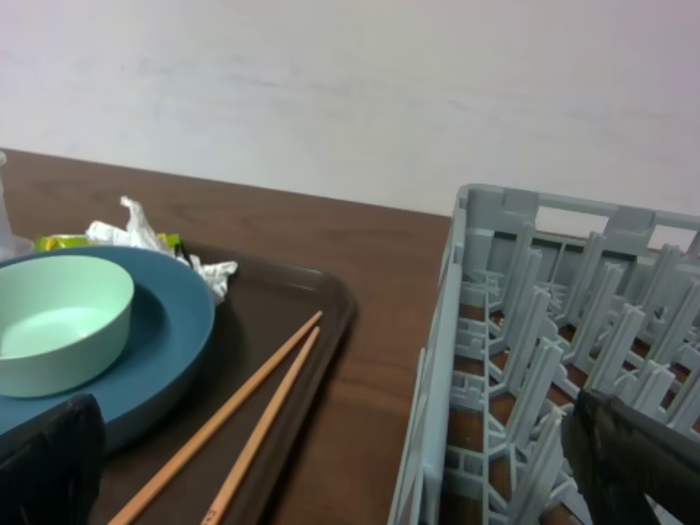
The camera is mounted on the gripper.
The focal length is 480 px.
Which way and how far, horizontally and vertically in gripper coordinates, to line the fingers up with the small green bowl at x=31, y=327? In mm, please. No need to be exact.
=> It's 225 mm left and 122 mm down.
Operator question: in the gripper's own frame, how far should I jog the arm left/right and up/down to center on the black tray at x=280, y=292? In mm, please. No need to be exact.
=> It's 44 mm left and 135 mm down in the gripper's frame.
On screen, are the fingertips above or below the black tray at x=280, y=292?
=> The fingertips appear below the black tray at x=280, y=292 in the image.
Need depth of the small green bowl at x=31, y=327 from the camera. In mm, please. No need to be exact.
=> It's about 355 mm away.
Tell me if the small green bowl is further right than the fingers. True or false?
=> False.
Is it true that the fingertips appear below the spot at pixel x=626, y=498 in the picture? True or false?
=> False.
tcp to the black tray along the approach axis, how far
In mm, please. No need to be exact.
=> About 310 mm, forward only.
